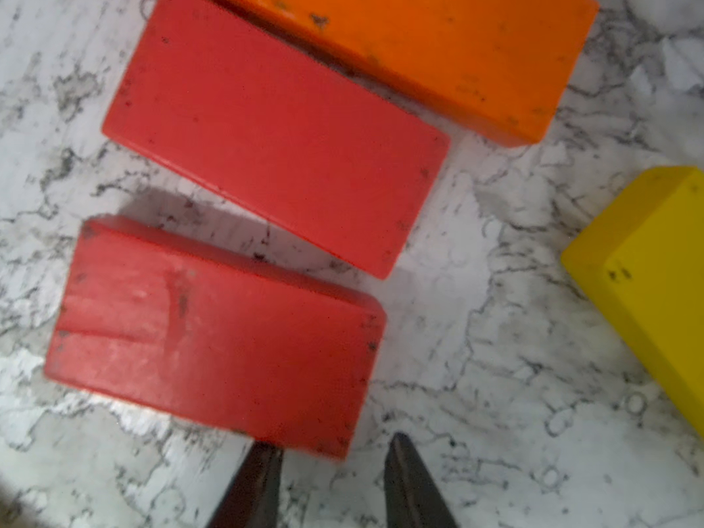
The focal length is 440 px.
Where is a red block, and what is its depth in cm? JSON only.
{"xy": [229, 108], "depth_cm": 8.2}
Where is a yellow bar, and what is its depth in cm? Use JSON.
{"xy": [668, 265], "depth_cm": 9.0}
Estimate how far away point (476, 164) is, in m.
0.10
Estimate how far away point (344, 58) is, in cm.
8.9
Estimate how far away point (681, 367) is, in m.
0.09
